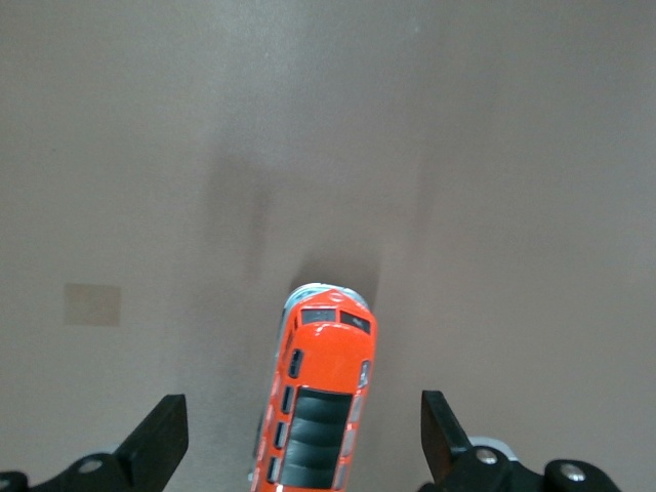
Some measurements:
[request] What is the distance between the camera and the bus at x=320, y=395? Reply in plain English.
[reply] The bus at x=320, y=395 sits 0.186 metres from the camera.
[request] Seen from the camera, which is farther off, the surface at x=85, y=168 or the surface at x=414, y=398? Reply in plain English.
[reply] Between the surface at x=85, y=168 and the surface at x=414, y=398, the greater distance from the camera belongs to the surface at x=414, y=398.
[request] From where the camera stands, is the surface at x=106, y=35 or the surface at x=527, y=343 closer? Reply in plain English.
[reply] Of the two, the surface at x=106, y=35 and the surface at x=527, y=343, the one nearest the camera is the surface at x=106, y=35.
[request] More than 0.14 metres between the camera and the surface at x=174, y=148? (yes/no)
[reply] Yes
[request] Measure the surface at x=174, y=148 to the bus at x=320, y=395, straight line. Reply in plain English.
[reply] In the real scene, the surface at x=174, y=148 and the bus at x=320, y=395 are separated by 0.152 metres, point to point.
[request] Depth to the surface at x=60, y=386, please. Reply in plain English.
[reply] The camera is separated from the surface at x=60, y=386 by 0.219 metres.
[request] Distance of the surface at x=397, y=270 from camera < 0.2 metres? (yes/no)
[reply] No
